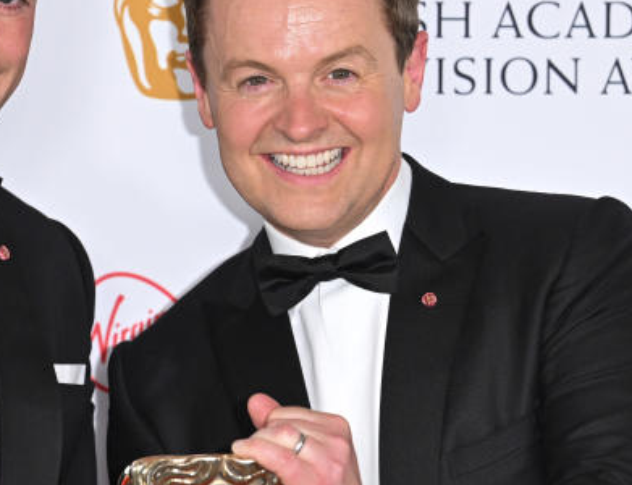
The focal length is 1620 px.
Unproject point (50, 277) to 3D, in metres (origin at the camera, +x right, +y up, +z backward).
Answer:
(-0.43, -0.06, -2.61)

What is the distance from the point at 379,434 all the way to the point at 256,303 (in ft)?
1.02

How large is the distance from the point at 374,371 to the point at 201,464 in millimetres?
505

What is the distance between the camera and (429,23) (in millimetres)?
3310

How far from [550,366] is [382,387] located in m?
0.24

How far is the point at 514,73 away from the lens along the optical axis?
333 centimetres

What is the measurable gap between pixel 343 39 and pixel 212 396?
0.55 metres

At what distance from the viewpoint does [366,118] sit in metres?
2.36

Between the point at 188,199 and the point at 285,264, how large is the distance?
944mm

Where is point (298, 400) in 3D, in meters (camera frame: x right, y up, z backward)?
(-0.03, -0.22, -2.31)

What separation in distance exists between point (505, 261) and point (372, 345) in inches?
9.0

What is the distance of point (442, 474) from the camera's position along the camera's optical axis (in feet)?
7.37

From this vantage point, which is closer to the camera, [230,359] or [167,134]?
[230,359]

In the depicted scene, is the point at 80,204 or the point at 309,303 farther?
the point at 80,204

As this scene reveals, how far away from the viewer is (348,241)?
2.48 meters

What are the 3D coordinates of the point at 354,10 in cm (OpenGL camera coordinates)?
(5, 33, -235)

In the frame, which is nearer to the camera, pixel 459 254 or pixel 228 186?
pixel 459 254

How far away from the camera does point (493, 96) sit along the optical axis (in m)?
3.33

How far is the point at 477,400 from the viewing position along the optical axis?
2.29m

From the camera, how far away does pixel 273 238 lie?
8.27 feet

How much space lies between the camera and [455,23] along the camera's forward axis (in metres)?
3.31
